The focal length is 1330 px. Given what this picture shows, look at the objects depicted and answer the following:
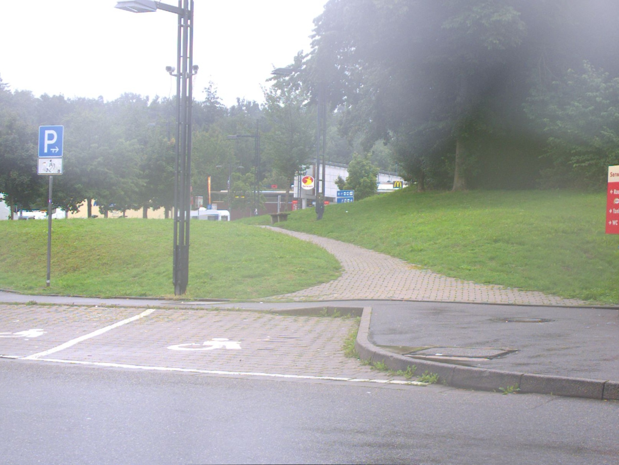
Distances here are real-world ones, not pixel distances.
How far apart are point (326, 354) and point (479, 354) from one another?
2227 millimetres

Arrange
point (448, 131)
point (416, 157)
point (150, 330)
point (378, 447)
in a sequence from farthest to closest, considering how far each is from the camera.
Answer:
point (416, 157)
point (448, 131)
point (150, 330)
point (378, 447)

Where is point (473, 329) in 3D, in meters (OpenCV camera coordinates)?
(1.97, 1.16, 15.98)

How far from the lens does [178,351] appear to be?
15226 mm

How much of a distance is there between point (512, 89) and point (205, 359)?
36636 mm

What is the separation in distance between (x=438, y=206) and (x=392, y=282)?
64.1 feet

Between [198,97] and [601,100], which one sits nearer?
[198,97]

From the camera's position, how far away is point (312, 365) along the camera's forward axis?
14.0 metres

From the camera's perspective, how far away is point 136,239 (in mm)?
29044

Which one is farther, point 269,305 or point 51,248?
point 51,248

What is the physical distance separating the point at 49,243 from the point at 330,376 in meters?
18.1

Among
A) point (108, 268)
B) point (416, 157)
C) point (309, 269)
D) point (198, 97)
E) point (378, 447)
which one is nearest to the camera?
point (378, 447)

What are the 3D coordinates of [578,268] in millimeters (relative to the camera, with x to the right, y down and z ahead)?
(5465, 731, 27030)

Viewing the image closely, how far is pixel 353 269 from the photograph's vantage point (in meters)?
26.0

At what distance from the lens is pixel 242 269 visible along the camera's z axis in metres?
25.6

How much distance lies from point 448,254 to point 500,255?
4.05 ft

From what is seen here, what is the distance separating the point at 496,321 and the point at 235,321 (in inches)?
156

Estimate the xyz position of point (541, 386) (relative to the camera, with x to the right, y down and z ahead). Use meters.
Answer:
(1.94, 1.28, 11.15)

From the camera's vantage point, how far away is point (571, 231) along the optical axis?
2981 centimetres

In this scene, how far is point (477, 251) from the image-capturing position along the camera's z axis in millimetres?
28407

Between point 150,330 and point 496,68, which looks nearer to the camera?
point 150,330

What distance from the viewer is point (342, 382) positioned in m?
12.4

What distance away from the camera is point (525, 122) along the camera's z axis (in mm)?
49326
